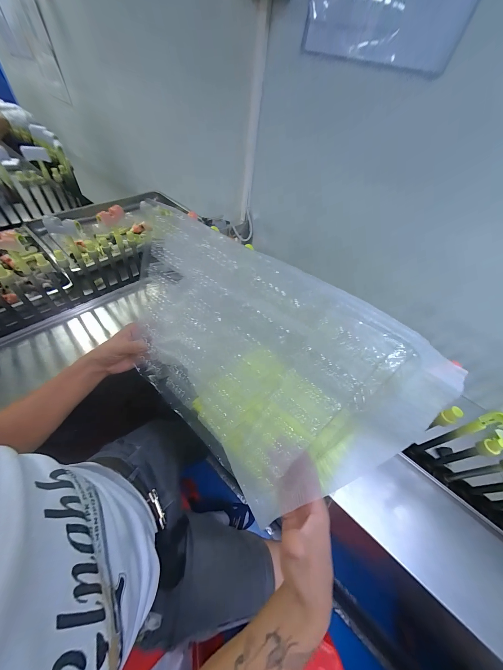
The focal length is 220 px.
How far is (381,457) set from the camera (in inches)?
9.57

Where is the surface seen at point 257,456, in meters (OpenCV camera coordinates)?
(0.008, 0.161, 0.298)

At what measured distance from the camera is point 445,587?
1.297 feet

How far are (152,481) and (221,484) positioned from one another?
2.528ft

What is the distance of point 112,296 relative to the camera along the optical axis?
728 millimetres

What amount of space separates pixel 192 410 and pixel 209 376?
83 millimetres

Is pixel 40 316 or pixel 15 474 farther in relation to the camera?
pixel 40 316

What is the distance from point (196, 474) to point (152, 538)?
85.4 centimetres

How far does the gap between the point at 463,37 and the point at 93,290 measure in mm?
990

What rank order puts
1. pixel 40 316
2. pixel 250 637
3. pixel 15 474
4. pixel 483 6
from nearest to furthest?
1. pixel 15 474
2. pixel 250 637
3. pixel 483 6
4. pixel 40 316

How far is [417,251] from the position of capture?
609mm

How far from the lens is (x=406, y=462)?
0.509m

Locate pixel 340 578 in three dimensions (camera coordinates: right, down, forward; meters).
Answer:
(0.383, 1.049, 0.966)

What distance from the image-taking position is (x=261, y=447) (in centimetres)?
28.9

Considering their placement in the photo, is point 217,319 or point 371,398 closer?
point 371,398

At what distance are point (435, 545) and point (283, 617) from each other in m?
0.384

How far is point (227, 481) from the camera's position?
1.150 metres

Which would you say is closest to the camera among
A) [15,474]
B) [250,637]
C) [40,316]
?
[15,474]

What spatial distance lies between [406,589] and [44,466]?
1296mm

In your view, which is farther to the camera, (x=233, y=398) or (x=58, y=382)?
(x=58, y=382)

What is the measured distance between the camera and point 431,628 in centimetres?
78.4

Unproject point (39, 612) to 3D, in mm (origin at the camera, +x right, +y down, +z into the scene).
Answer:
(-158, 207, 167)

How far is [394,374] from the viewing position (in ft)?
0.717
